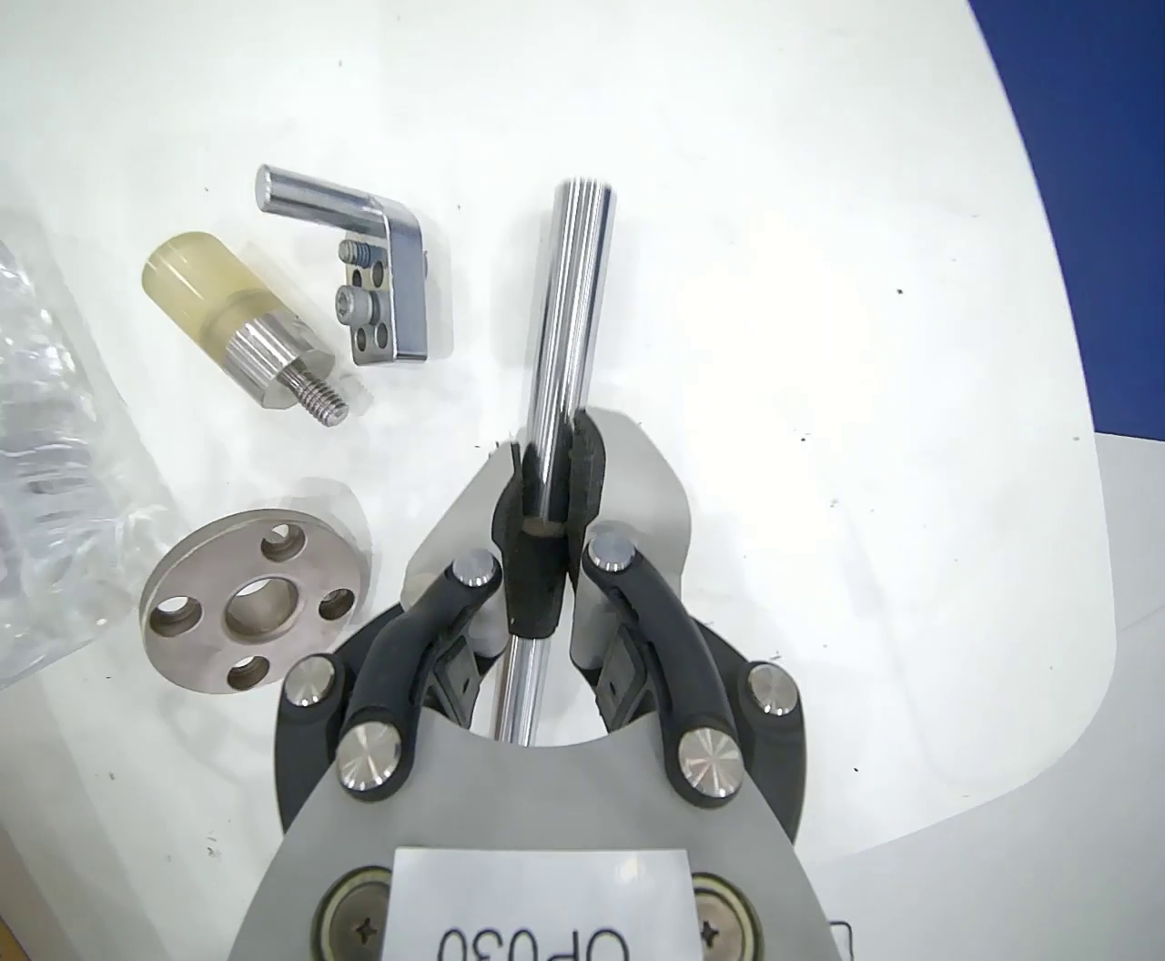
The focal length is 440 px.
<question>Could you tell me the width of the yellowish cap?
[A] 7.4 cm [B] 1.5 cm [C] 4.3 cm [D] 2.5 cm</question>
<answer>[D]</answer>
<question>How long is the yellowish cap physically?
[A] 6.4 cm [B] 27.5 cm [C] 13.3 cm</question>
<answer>[A]</answer>
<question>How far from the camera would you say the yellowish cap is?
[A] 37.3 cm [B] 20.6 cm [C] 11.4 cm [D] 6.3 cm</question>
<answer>[C]</answer>
